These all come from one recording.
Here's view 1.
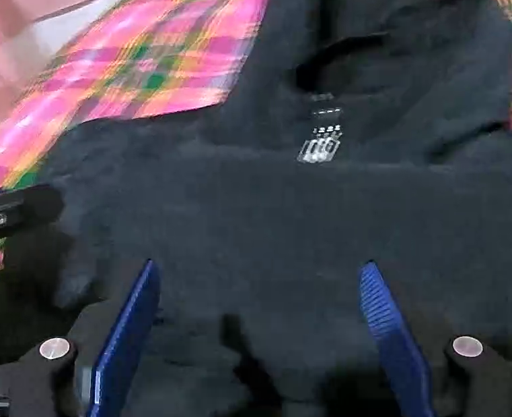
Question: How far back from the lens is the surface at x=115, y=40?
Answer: 615 mm.

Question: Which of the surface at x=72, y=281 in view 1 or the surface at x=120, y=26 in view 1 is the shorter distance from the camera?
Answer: The surface at x=72, y=281 in view 1.

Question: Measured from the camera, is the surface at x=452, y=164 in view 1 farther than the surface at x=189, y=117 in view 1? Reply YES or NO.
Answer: NO.

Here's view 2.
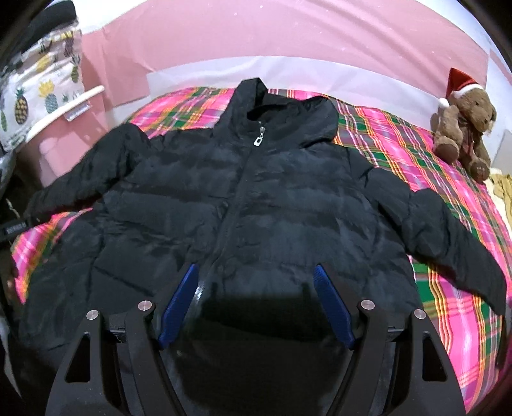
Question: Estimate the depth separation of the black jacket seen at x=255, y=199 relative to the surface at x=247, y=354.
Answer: 127 mm.

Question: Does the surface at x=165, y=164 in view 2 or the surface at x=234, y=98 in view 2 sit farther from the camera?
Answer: The surface at x=234, y=98 in view 2.

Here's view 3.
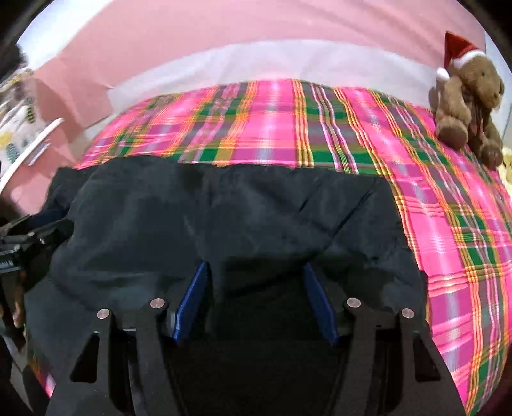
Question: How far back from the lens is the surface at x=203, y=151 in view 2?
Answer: 327 mm.

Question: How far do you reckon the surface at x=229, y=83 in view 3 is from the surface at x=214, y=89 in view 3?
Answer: 66 mm.

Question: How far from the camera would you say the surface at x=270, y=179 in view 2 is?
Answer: 279 mm.

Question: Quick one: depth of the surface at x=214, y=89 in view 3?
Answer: 569 mm.

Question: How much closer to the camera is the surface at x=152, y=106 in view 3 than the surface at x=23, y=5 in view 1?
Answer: 439 mm.

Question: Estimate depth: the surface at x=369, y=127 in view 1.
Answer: 292 mm.

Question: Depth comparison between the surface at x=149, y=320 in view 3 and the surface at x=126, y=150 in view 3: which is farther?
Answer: The surface at x=126, y=150 in view 3.

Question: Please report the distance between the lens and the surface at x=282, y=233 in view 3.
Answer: 138 mm.

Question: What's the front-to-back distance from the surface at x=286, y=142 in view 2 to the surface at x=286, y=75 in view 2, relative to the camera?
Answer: 304 mm.

